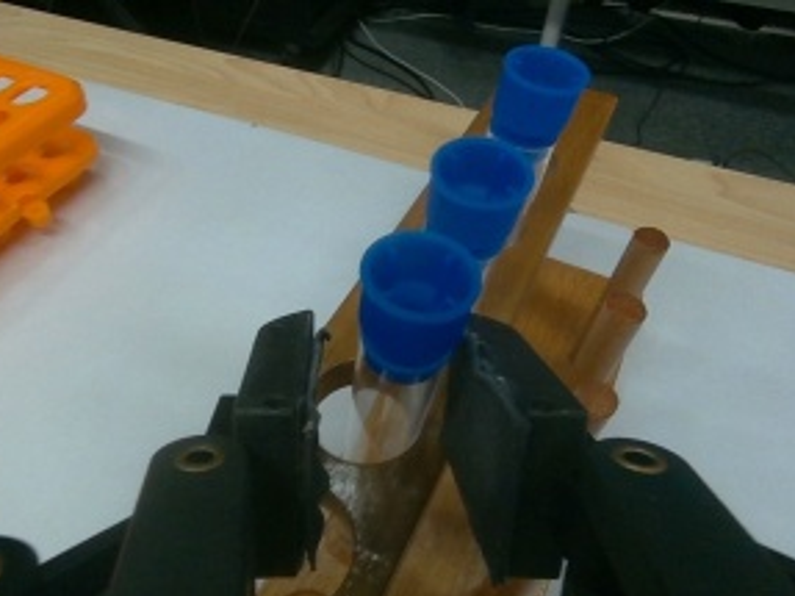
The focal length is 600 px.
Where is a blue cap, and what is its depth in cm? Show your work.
Pixel: (419, 270)
Edge pixels: (421, 231), (421, 378)
Size in pixels = 378 - 231 = 147 px
Real size ≈ 1.8 cm
Distance from the camera = focal length · real size / size in pixels = 600 · 1.8 / 147 = 7.3 cm
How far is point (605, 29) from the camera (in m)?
1.688
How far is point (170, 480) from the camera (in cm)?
6.6
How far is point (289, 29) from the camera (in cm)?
149.5
